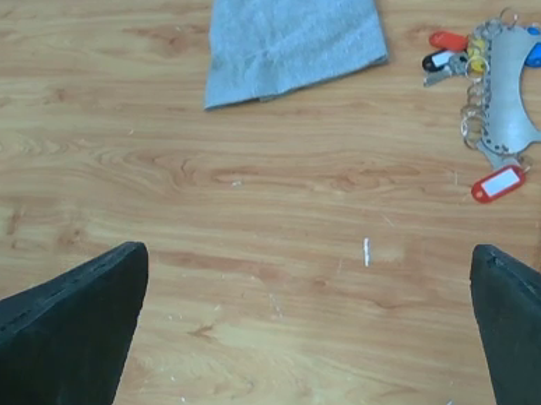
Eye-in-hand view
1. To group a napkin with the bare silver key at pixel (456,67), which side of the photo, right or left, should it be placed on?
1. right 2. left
1.
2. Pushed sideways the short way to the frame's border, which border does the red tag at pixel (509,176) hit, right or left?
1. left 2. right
2.
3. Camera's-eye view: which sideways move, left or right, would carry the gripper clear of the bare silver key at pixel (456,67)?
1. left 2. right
1.
